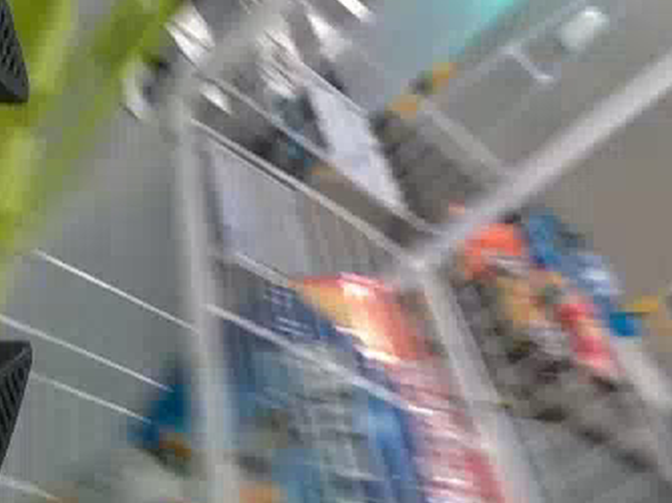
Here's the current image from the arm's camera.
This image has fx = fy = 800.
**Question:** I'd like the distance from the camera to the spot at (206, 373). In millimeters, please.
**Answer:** 344mm

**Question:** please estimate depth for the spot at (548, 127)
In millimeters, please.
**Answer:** 2172mm

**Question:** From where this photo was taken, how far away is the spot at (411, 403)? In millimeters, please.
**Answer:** 519mm

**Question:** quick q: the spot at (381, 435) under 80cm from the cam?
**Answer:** Yes

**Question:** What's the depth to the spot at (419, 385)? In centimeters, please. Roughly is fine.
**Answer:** 54cm

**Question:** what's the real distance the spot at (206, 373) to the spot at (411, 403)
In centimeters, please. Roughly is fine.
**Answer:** 21cm

